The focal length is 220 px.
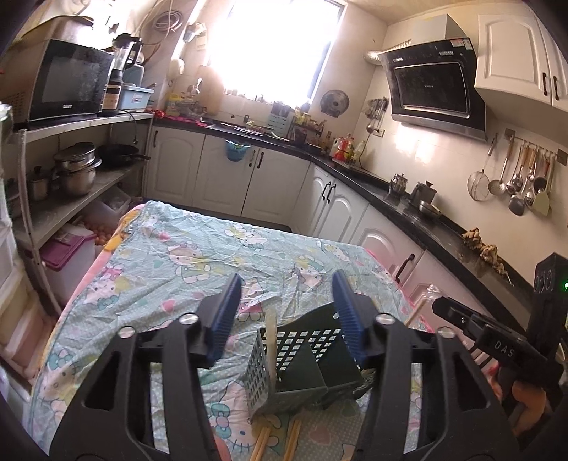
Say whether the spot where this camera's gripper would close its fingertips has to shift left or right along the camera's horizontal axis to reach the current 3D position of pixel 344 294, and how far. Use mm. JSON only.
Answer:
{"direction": "right", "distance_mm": 30}

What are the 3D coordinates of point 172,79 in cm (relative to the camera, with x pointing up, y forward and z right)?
(129.8, 143.1, -98.1)

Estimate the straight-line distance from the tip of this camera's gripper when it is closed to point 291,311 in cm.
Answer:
29.0

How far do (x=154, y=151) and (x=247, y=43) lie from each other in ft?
4.583

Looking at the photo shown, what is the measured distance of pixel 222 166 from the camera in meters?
1.508

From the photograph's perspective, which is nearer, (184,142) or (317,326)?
(317,326)

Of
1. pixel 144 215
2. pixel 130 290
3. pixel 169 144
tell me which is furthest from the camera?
pixel 169 144

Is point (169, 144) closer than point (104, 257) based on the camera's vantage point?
No

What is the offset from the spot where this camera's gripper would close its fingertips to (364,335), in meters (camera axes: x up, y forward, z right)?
(-0.008, -0.056, 0.032)

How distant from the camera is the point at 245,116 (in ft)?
6.055

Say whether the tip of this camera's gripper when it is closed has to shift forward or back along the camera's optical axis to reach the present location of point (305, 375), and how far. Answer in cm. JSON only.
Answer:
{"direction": "forward", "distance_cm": 7.6}

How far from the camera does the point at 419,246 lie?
0.638 meters

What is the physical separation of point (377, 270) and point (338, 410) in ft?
1.573

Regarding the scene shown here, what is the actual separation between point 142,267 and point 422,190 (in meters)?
1.313

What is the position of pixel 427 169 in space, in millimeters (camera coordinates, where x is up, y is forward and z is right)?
(372, 1181, 946)

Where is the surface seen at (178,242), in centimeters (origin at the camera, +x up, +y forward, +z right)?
(-3.6, 46.0, -24.1)

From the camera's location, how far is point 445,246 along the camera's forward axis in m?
0.539

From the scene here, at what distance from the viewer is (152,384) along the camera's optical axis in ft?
0.606

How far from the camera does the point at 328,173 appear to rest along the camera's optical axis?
1.357 meters

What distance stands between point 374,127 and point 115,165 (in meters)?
2.110

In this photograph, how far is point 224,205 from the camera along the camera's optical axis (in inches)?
65.70

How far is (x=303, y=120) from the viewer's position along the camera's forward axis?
190.2 centimetres

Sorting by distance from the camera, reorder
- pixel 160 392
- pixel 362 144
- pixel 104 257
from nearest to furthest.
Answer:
pixel 160 392, pixel 104 257, pixel 362 144

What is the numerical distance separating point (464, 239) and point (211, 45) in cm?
239.9

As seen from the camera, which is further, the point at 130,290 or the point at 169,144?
the point at 169,144

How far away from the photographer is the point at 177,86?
59.97 inches

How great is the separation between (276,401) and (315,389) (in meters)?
0.040
